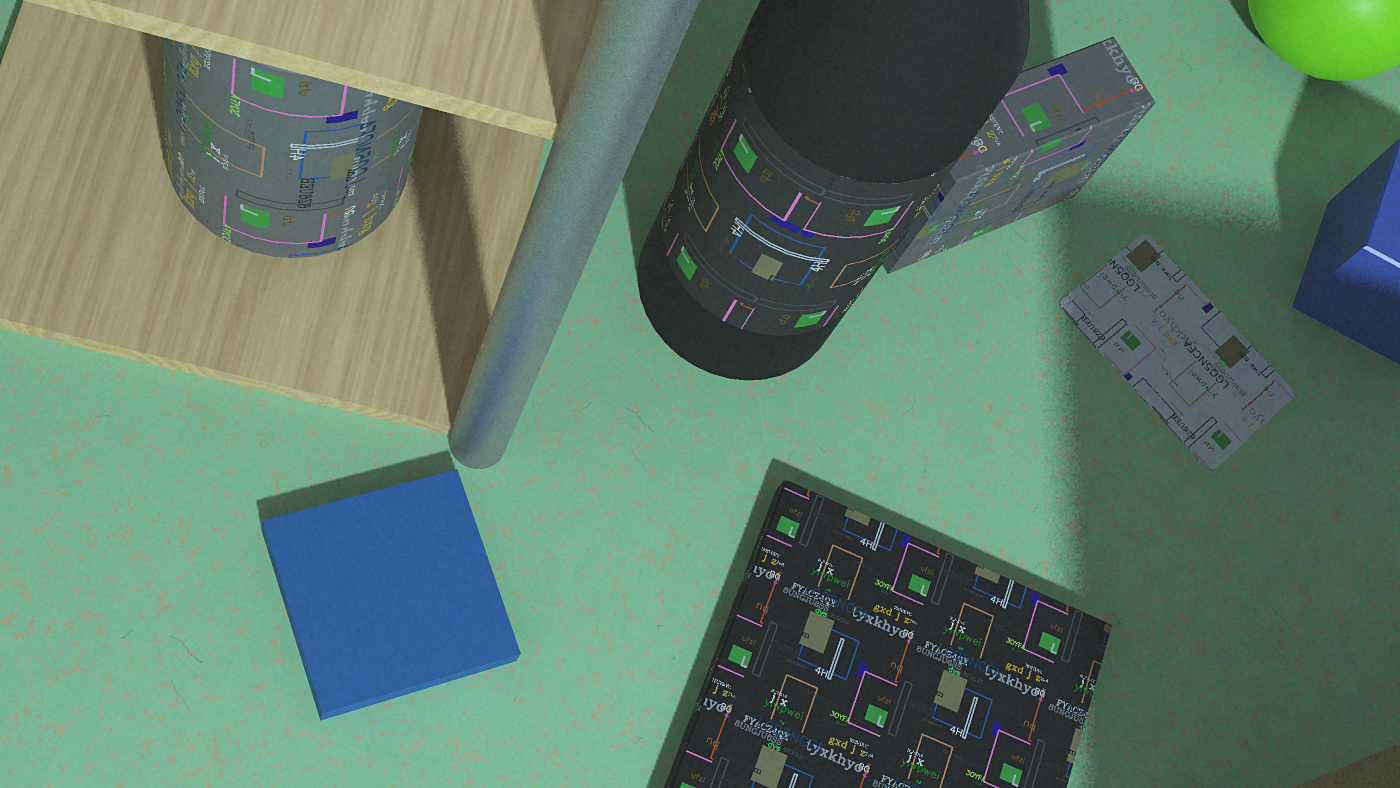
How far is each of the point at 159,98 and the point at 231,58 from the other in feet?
0.443

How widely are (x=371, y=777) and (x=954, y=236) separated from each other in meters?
0.293

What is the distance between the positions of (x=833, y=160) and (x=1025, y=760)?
0.228m

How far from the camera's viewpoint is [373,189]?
66.7 centimetres

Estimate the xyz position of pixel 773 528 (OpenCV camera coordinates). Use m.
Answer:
(0.025, 0.046, 0.697)

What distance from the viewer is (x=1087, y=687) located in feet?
2.304

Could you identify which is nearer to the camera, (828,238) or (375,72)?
(375,72)

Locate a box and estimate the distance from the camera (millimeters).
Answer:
(1032, 149), 707 millimeters

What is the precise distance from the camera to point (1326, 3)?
2.599 ft

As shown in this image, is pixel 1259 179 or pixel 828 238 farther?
pixel 1259 179

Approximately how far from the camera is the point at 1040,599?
0.711 metres

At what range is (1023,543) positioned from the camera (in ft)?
2.398

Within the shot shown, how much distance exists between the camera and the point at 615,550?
692mm

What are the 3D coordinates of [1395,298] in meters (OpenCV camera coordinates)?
(0.264, -0.036, 0.768)

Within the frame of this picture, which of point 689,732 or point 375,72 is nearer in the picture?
point 375,72

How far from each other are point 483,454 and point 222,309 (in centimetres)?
10.1

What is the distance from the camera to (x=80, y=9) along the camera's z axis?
19.26 inches

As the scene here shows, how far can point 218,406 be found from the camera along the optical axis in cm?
67.8
